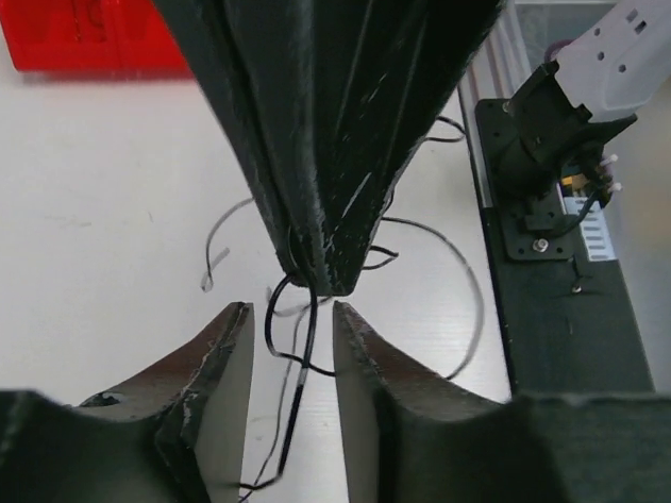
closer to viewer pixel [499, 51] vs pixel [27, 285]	Pixel [27, 285]
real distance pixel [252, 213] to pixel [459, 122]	25.9 cm
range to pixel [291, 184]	9.1 cm
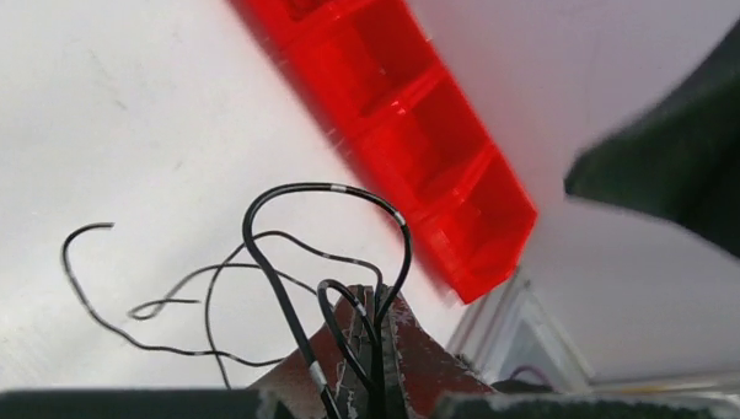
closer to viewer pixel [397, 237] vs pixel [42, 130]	Pixel [42, 130]
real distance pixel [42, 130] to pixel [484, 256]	50.4 cm
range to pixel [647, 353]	78.5 cm
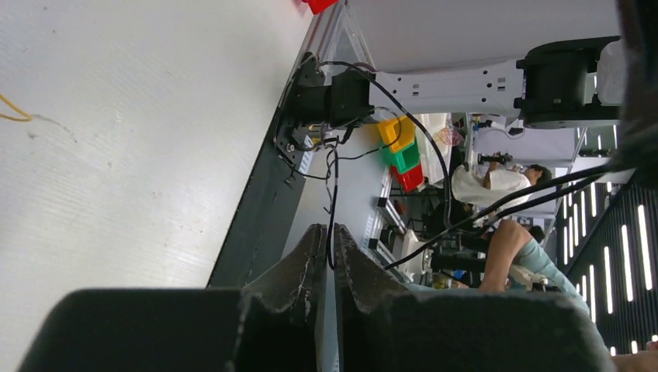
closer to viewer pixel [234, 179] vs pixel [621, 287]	Pixel [234, 179]
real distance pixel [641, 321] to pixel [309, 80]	272.0 cm
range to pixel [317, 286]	7.9 cm
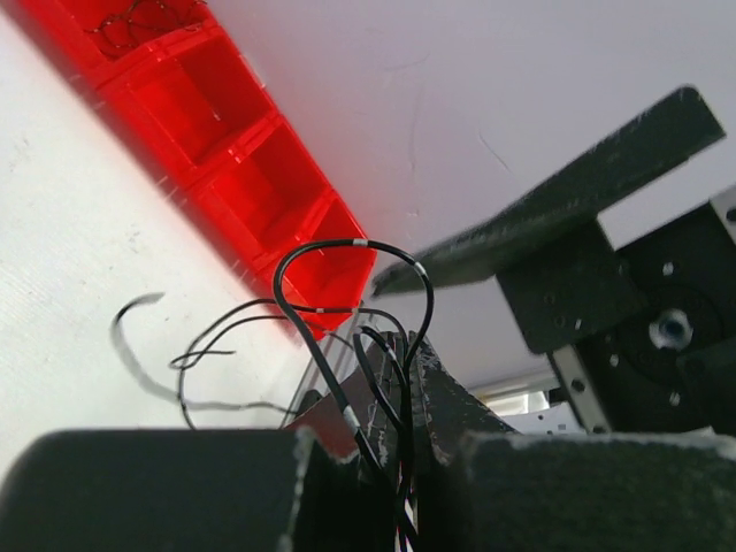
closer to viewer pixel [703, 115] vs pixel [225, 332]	Pixel [703, 115]
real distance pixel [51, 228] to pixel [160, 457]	49.3 cm
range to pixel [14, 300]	41.0 cm
